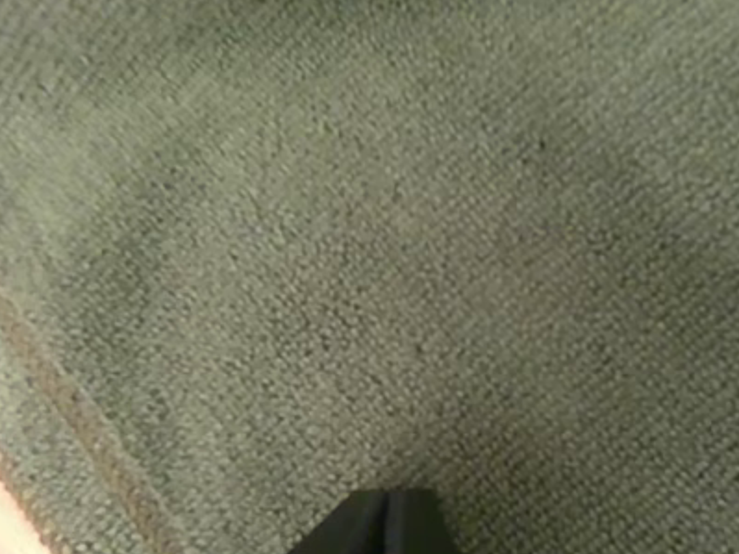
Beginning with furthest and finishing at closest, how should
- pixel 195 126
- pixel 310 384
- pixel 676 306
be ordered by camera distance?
pixel 195 126 > pixel 310 384 > pixel 676 306

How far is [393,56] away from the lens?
0.186 metres

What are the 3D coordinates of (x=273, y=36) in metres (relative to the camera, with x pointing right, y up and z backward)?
(-0.024, 0.062, -0.197)

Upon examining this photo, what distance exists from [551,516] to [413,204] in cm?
7.9

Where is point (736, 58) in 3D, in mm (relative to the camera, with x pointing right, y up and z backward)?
(83, 50, -157)

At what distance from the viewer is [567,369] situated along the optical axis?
15.6 cm

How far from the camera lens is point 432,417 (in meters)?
0.164

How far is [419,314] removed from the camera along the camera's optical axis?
17.0 centimetres

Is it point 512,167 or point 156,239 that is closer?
point 512,167

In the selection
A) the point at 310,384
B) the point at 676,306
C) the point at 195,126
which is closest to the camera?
the point at 676,306

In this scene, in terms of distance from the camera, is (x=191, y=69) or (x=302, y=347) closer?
(x=302, y=347)

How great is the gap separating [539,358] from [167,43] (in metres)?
0.130

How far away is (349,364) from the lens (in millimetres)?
173

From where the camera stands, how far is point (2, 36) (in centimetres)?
21.6

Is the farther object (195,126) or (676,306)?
(195,126)

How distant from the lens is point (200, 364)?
18.6cm

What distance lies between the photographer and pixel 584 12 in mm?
172

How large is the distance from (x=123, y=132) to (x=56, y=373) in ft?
0.216

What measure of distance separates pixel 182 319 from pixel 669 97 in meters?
0.130

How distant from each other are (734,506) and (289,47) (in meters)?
0.155

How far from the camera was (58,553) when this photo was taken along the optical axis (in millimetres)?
187

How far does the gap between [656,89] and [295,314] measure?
10.0cm

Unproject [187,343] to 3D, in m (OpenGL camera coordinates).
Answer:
(-0.045, -0.017, -0.188)
